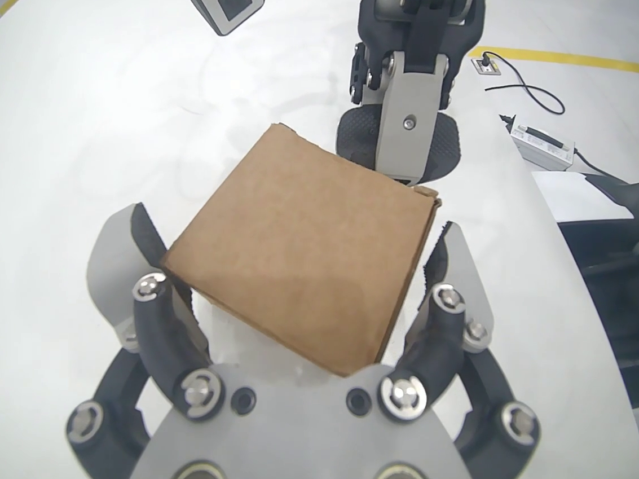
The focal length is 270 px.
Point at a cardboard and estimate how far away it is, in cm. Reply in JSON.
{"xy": [307, 242], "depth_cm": 9.9}
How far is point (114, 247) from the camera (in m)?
0.082
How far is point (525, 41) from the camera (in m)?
1.452
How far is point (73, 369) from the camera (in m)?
0.137
